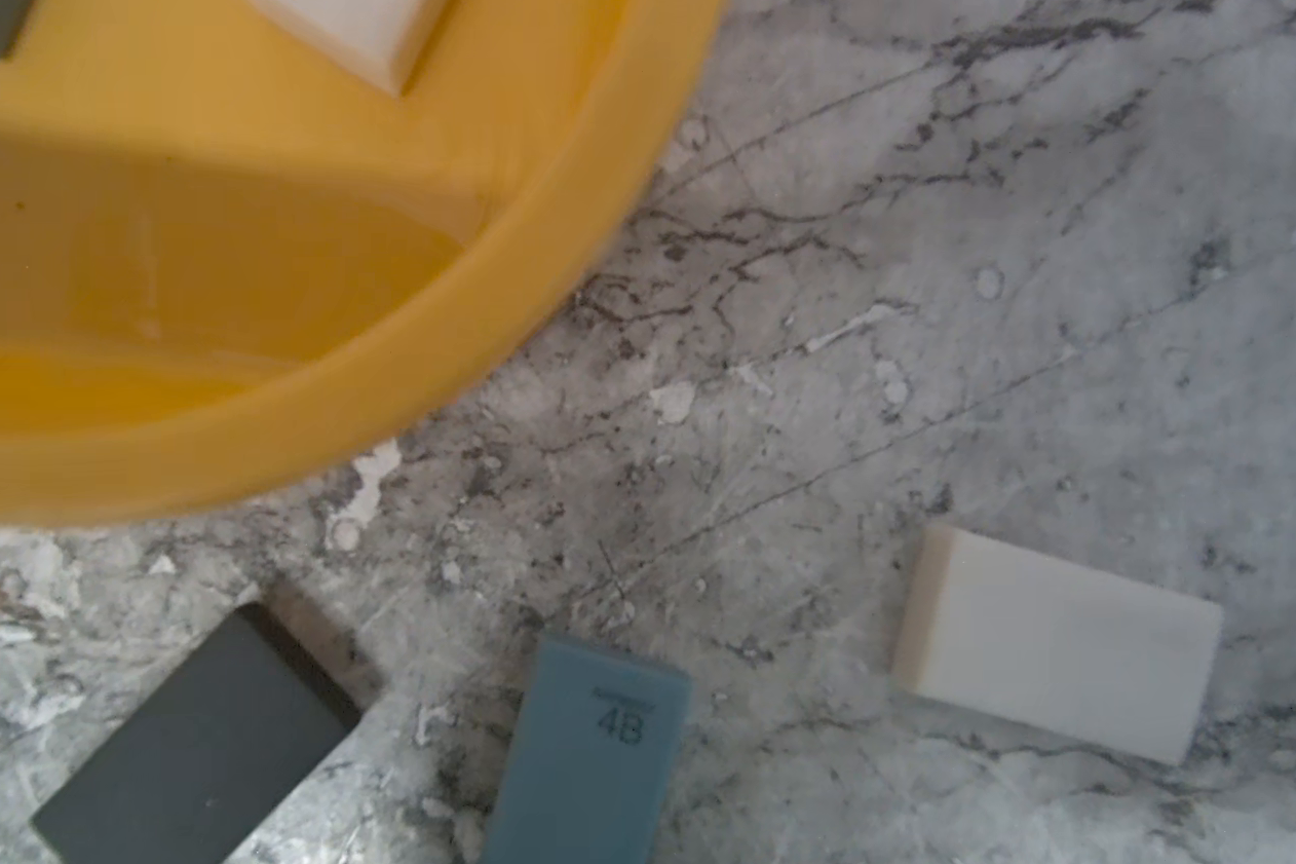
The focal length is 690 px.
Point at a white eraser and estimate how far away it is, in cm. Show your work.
Position in the image: (1049, 643)
Endpoints: (908, 602), (1205, 686)
Apparent size = sqrt((1205 - 908)**2 + (686 - 602)**2) = 309 px
Actual size ~ 4.7 cm
Distance from the camera = focal length * actual size / apparent size = 690 * 4.7 / 309 = 10.5 cm
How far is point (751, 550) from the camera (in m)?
0.116
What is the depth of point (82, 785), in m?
0.106
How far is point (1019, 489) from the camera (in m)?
0.117
